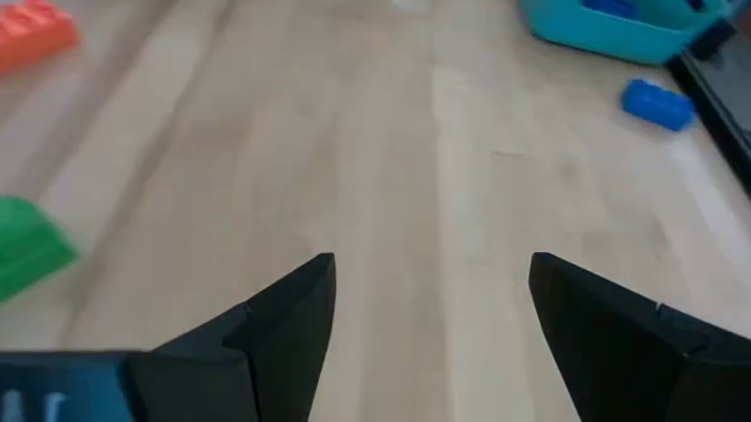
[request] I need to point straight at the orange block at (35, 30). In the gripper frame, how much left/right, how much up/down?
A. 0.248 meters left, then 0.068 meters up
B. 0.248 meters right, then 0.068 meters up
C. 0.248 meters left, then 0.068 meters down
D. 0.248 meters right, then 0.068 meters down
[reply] A
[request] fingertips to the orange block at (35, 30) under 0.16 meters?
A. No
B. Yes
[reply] A
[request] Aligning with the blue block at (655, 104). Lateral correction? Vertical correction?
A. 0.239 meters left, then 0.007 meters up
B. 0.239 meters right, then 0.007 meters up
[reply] B
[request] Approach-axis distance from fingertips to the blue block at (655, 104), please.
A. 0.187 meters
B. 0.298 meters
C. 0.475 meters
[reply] B
